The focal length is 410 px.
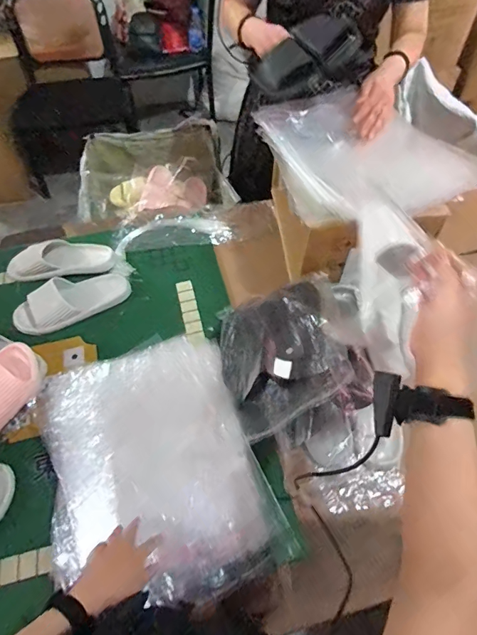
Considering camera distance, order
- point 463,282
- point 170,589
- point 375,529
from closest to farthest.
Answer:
point 463,282, point 170,589, point 375,529

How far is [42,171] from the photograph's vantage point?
206.8cm

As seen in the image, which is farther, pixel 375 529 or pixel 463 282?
pixel 375 529

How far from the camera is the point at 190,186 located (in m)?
1.283

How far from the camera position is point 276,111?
0.889 meters

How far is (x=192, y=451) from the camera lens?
73.7 cm

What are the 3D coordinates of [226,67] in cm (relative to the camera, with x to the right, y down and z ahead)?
(-6.2, -132.4, 215.9)

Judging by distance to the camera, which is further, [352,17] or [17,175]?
[17,175]

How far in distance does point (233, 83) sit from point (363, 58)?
4.658 feet

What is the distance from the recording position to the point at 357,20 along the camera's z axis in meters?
0.917

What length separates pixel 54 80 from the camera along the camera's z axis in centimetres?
186.1

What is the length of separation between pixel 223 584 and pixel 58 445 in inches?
14.35

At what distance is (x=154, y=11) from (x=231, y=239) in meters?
1.557

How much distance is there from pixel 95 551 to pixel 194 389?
0.305 m

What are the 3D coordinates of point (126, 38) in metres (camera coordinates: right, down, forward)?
(-0.509, -1.267, 1.855)

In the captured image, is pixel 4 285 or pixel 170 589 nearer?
pixel 170 589

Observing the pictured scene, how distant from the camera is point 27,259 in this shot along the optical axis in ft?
3.239

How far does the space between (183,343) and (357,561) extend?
1.660ft

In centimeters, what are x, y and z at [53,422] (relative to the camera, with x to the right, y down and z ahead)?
(-34.0, 19.4, 75.5)

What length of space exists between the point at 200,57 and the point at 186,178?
3.617ft

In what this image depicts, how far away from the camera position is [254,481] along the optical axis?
2.305 feet

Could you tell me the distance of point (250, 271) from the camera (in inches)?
38.65

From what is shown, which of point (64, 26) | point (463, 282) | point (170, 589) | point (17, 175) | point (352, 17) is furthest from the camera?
point (17, 175)
